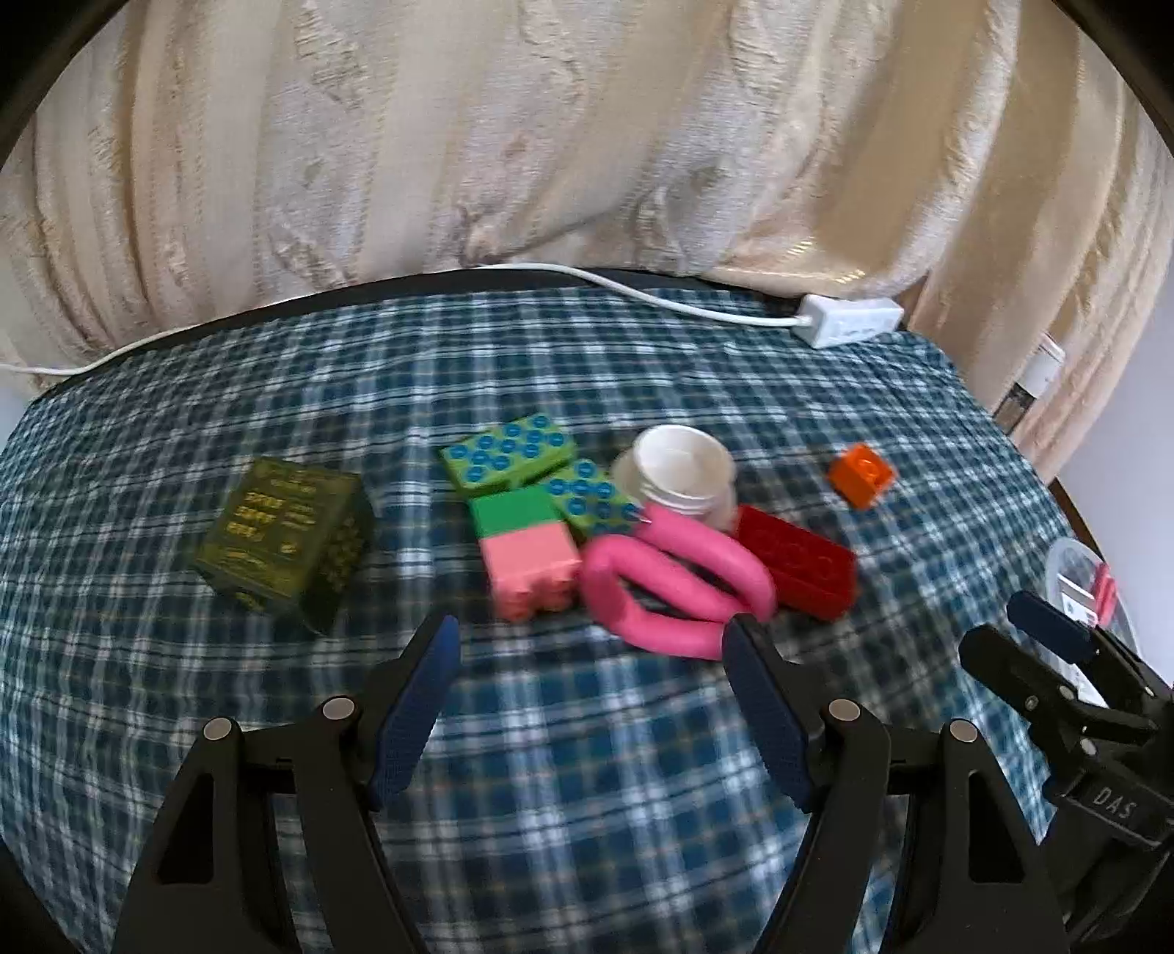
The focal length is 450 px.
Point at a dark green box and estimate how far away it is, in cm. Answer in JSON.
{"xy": [291, 534], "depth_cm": 15.1}
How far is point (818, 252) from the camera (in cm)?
35.8
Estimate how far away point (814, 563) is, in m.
0.186
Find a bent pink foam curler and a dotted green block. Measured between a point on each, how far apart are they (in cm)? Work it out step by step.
Bent pink foam curler: pixel (613, 558), depth: about 16.6 cm
Dotted green block: pixel (511, 455), depth: about 21.5 cm
Gap in the image plane: about 6.3 cm
Depth gap = 21.5 - 16.6 = 4.9 cm
Total distance = sqrt(gap in the image plane^2 + depth gap^2) = sqrt(6.3^2 + 4.9^2) = 8.0 cm
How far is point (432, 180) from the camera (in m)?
0.284
